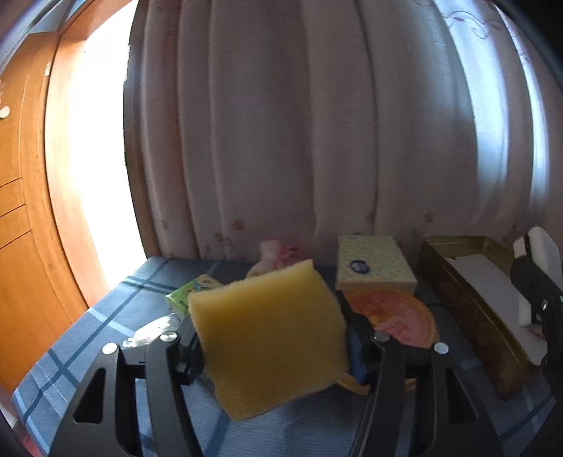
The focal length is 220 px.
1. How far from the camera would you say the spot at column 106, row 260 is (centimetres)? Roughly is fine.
93 centimetres
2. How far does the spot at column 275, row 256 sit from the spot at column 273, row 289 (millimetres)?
210 millimetres
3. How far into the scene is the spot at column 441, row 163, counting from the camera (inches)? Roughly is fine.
9 inches
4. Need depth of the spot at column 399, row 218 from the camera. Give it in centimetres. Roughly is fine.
30 centimetres
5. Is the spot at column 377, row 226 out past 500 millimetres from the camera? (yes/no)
no
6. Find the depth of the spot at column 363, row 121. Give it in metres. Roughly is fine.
0.24 metres
